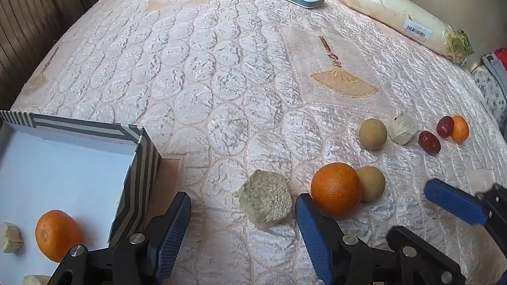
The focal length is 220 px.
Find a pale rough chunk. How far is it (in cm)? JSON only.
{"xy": [265, 196], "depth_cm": 11.4}
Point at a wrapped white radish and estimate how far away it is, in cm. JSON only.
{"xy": [402, 17], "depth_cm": 24.1}
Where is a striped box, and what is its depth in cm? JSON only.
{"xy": [138, 158], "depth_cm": 10.2}
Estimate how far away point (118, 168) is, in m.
0.132
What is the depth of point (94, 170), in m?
0.130
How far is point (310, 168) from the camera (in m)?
0.142
